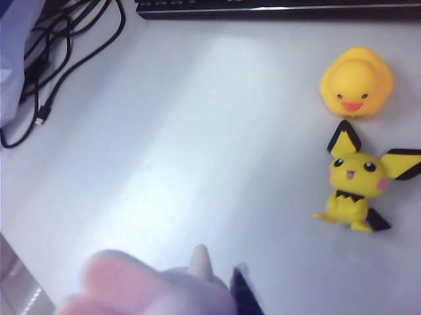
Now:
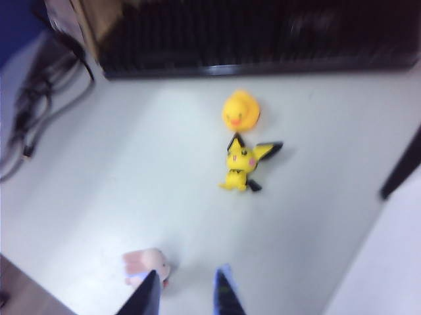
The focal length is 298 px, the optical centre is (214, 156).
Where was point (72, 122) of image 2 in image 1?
[96, 75]
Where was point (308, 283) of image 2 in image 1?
out of view
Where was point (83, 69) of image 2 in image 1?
[113, 3]
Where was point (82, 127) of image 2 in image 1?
[108, 82]
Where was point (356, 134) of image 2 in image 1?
out of view
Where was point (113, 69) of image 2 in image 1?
[151, 3]
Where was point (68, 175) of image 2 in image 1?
[89, 144]
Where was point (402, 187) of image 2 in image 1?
out of view
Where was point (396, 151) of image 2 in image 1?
out of view
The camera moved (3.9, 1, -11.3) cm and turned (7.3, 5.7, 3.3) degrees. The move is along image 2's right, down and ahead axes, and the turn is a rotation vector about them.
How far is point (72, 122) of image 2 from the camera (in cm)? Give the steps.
Match in image 1: (96, 75)
Lens distortion: small
Without the rotation = (96, 75) rotated by (-7.3, -5.7, -3.3) degrees = (60, 120)
Disparity in x = 60 - 72 = -12 px
Pixels from centre = 60 - 214 = -154 px
Depth = (focal length × move right - pixels from centre × move ahead) / disparity = (298 × 3.9 - (-154) × (-11.3)) / (-12) = (1162.2 - 1740.2) / (-12) = -578 / (-12) = 48.2 cm
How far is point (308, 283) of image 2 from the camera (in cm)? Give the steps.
Match in image 1: out of view, so can't triangulate
Estimated depth ≈ 26.4 cm
